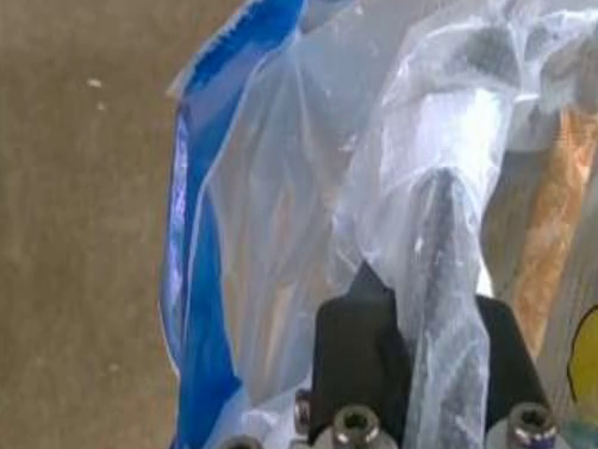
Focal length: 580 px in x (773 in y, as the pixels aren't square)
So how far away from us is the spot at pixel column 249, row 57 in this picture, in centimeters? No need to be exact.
16 cm
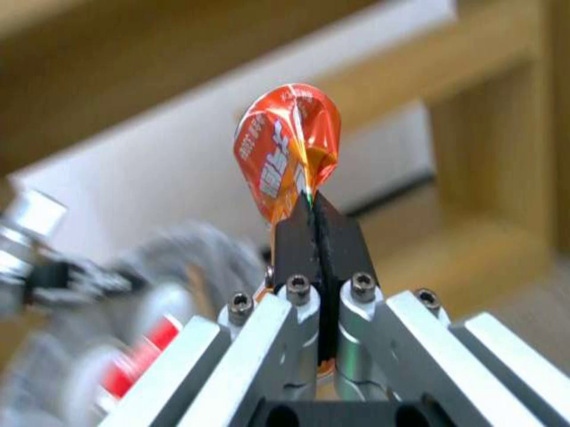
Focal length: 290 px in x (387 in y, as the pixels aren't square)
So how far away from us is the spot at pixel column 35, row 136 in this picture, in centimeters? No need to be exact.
67 cm
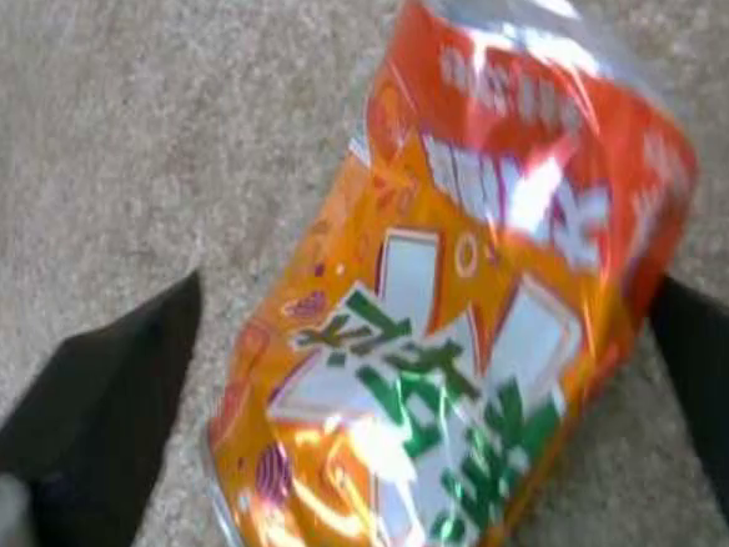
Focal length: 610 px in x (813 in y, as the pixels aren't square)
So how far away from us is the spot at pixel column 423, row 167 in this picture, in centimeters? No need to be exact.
12 cm
